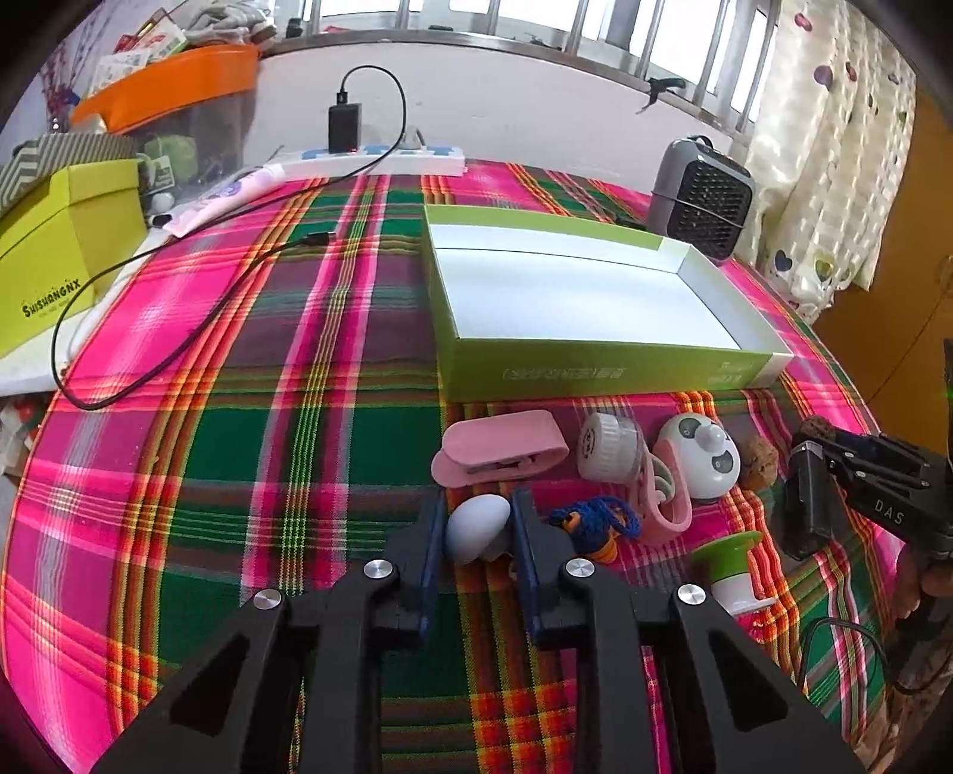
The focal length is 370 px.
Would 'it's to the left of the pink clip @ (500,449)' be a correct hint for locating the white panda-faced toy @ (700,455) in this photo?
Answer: No.
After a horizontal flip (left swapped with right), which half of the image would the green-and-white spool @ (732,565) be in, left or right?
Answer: Left.
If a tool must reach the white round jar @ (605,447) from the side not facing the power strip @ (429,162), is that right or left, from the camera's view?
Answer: Right.
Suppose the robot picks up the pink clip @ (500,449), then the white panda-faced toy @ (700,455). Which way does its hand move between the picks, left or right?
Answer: Right.
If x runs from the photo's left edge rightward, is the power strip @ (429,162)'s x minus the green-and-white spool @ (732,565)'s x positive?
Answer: No.
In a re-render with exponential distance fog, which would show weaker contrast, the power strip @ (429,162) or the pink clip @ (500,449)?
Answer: The power strip.
